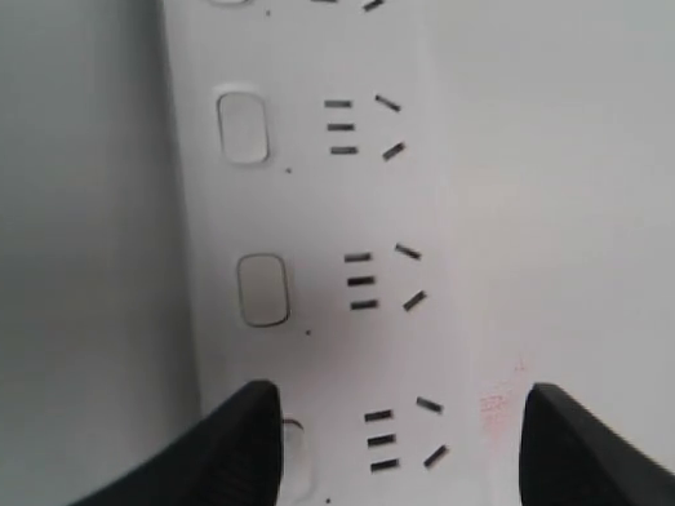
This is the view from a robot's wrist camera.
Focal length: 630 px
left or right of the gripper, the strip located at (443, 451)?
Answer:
right
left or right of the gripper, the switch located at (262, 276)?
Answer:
left
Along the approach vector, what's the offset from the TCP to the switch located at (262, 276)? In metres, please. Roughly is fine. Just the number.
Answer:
0.04
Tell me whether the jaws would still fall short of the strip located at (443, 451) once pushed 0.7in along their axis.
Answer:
yes
